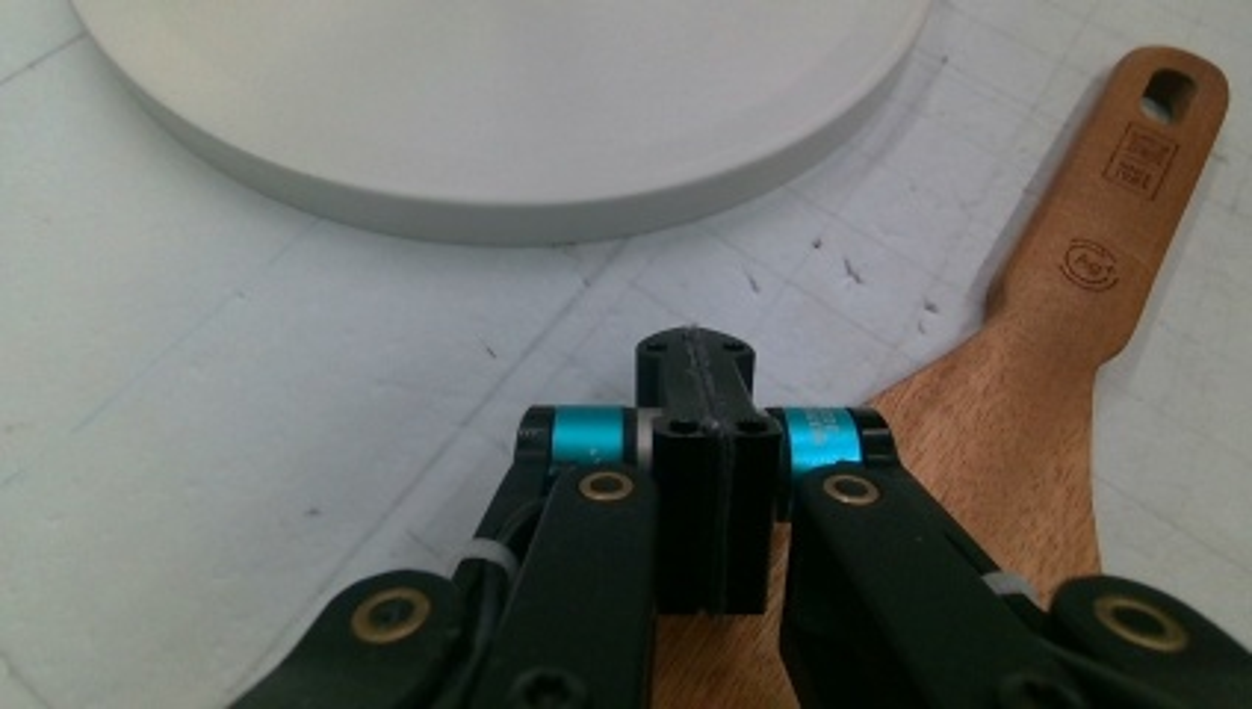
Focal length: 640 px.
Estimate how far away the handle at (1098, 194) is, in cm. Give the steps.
Physical span ≈ 2.5 cm
Edges: (1059, 172), (1170, 234)
Span in the image = √((1170 - 1059)² + (234 - 172)²) = 127 px
Distance = focal length · physical span / span in the image = 640 · 2.5 / 127 = 12.6 cm
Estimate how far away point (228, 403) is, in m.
0.109
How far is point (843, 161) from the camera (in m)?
0.140
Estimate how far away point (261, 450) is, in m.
0.106
